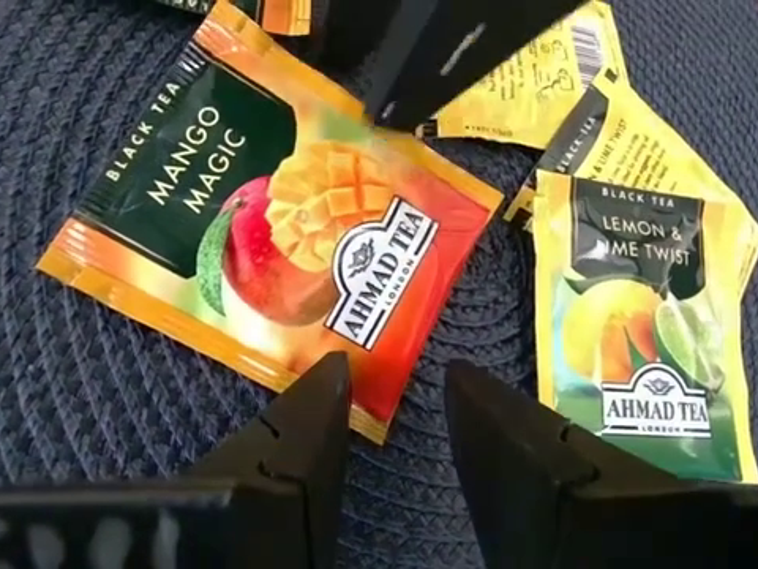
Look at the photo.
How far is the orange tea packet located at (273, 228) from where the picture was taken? around 9.9 centimeters
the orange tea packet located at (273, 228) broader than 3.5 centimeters yes
